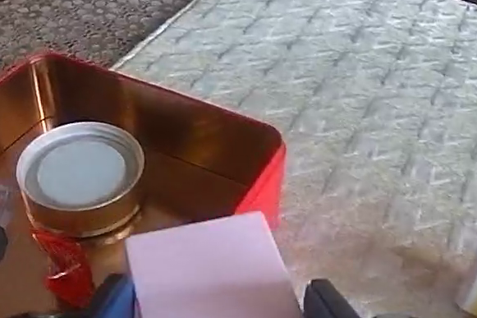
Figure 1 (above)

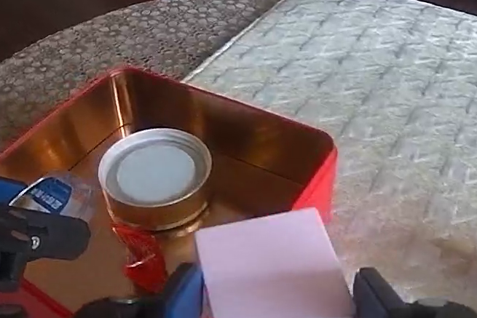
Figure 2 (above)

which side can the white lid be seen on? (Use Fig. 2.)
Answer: left
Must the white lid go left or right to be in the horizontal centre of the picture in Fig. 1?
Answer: right
